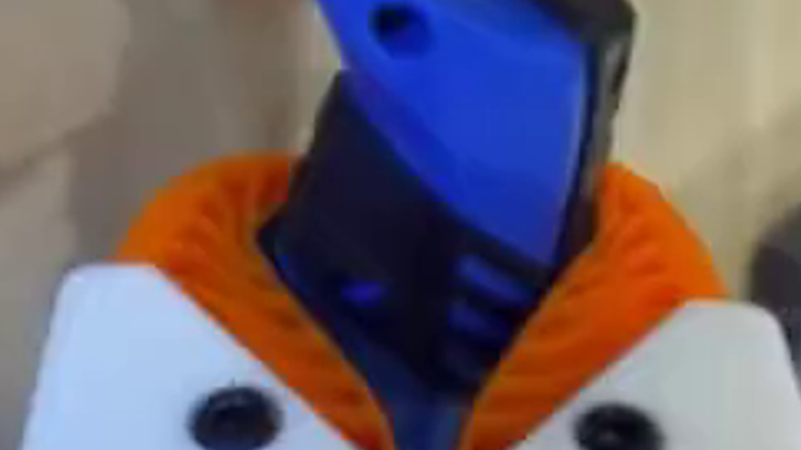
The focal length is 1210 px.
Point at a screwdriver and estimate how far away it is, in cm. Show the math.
Pixel: (461, 143)
Edge pixels: (288, 192), (579, 254)
Span in the image = √((579 - 288)² + (254 - 192)²) = 298 px
Physical span ≈ 4.1 cm
Distance = focal length · physical span / span in the image = 1210 · 4.1 / 298 = 16.6 cm
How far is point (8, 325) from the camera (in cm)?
20.5
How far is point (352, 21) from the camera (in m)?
0.163
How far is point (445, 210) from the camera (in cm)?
16.2
